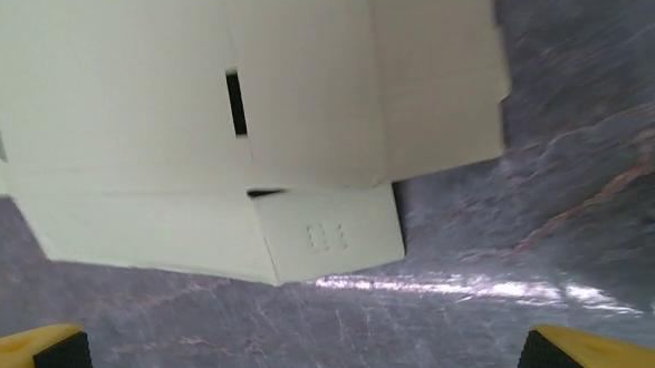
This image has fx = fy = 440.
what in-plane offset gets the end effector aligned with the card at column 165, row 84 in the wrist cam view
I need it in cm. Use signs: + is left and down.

[+4.7, -3.7]

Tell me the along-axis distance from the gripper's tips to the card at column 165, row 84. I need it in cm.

7.8

